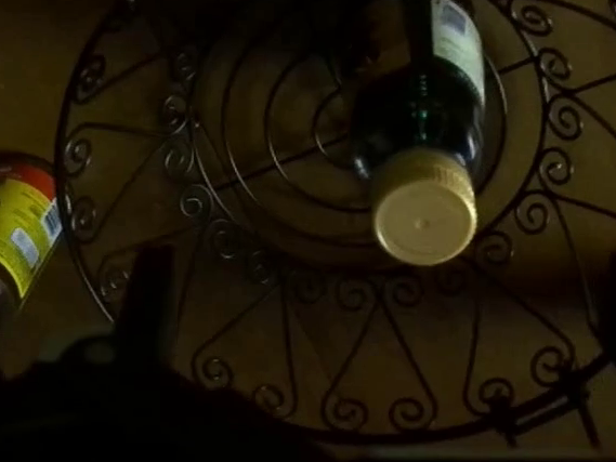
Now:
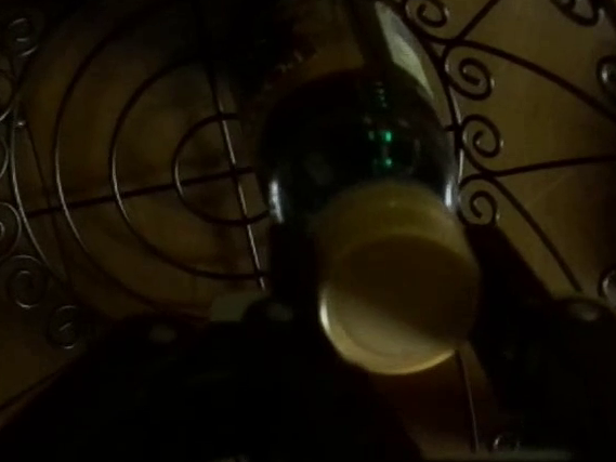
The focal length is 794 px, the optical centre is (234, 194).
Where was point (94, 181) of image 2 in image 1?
[257, 156]
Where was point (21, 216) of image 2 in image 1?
[210, 192]
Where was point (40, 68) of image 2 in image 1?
[202, 83]
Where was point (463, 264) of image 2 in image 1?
moved
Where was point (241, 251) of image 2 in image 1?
hidden
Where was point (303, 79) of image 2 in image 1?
[362, 78]
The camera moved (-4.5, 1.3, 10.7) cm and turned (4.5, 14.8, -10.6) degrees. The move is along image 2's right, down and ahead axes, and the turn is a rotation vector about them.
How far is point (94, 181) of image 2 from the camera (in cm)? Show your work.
Match in image 1: (257, 156)
Lens distortion: small
With the camera's turn undone = (257, 156) rotated by (-4.5, -14.8, 10.6) degrees = (51, 204)
Disparity in x = 51 - 94 = -43 px
Pixels from centre = 51 - 234 = -183 px
Depth = (focal length * move right - pixels from centre * move ahead) / disparity = (794 * (-4.5) - (-183) * 10.7) / (-43) = (-3573 - (-1958.1)) / (-43) = -1614.9 / (-43) = 37.6 cm
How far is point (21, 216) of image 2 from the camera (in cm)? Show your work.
Match in image 1: (210, 192)
Lens distortion: small
With the camera's turn undone = (210, 192) rotated by (-4.5, -14.8, 10.6) degrees = (-6, 232)
Disparity in x = -6 - 21 = -27 px
Pixels from centre = -6 - 234 = -240 px
Depth = (focal length * move right - pixels from centre * move ahead) / disparity = (794 * (-4.5) - (-240) * 10.7) / (-27) = (-3573 - (-2568)) / (-27) = -1005 / (-27) = 37.2 cm
